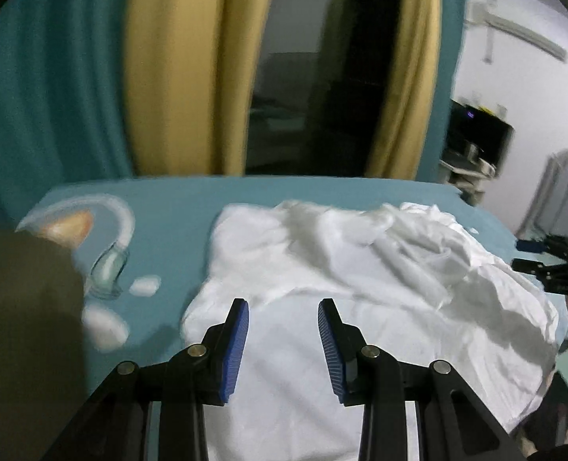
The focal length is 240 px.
Q: In the actual world, the large white garment at pixel (299, 332) is how far from the teal bed sheet at pixel (175, 215)? Tell me briefly.
A: 24.9 centimeters
Q: Depth check: which is nearer the camera, the large white garment at pixel (299, 332) or the teal bed sheet at pixel (175, 215)? Tell me briefly.
A: That's the large white garment.
Q: Tell me the distance between point (458, 118) and point (420, 214). Tell me briefly.
A: Around 148.8 centimeters.
Q: So how far away from us is point (427, 173) in this picture? Tell me briefly.
A: That's 105.3 centimeters.
Q: How far is point (458, 118) from where the picture was taken? Tell me briefly.
A: 126.4 centimeters from the camera.
Q: How far back from the lens is point (277, 223)? Tell me briefly.
A: 36.6 centimeters.
Q: i need the depth for point (436, 253)
Tell me briefly.
A: Estimated at 34.9 centimeters.
Q: the camera and point (285, 377) more than 40 centimeters apart?
A: no
